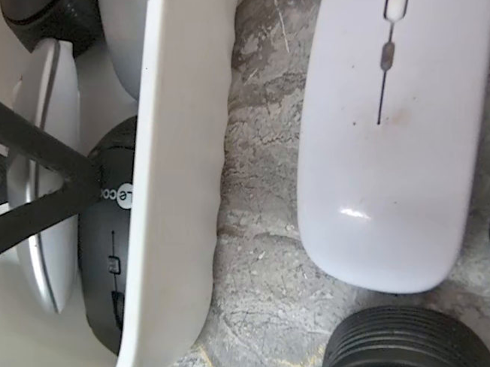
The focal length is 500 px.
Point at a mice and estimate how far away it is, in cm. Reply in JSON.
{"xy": [398, 66], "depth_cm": 15.7}
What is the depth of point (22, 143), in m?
0.17
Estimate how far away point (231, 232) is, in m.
0.21
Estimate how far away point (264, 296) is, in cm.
20.6
